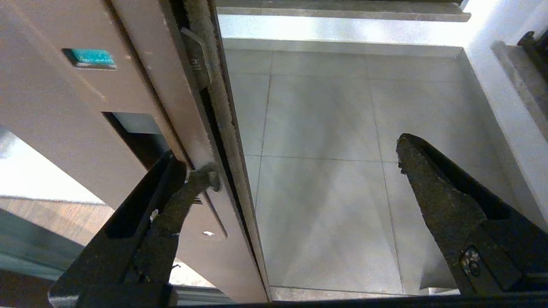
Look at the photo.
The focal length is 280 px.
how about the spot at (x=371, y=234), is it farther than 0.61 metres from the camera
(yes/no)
yes

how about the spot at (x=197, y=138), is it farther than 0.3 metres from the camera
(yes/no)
no

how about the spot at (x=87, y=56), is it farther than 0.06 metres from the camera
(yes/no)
yes

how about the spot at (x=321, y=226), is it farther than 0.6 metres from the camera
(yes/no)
yes

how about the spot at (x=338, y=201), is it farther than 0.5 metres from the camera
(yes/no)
yes

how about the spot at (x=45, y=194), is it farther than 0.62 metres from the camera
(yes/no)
yes

